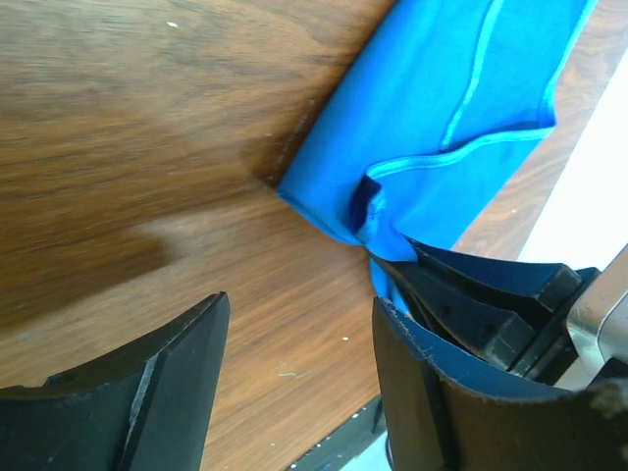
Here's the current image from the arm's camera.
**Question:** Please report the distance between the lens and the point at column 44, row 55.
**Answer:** 0.098 m

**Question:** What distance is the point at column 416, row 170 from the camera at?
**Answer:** 0.246 m

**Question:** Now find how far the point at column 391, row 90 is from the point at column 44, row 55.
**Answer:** 0.140 m

